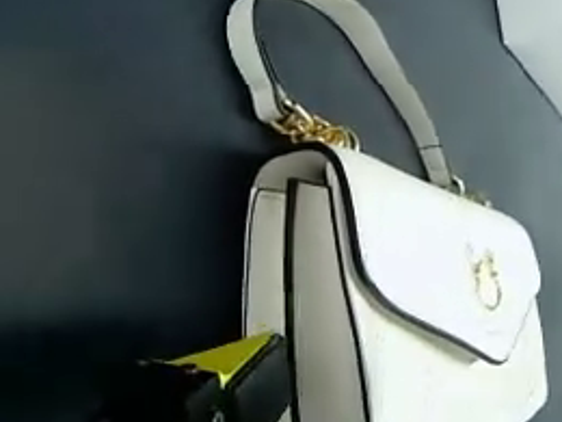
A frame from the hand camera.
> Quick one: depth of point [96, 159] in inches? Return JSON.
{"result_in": 5.7}
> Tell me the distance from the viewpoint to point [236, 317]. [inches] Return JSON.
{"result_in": 7.0}
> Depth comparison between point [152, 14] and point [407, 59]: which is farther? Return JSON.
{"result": "point [407, 59]"}
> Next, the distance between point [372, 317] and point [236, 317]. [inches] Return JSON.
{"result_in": 2.4}
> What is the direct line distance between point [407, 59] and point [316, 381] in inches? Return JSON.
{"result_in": 9.4}
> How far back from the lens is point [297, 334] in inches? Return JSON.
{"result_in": 5.6}
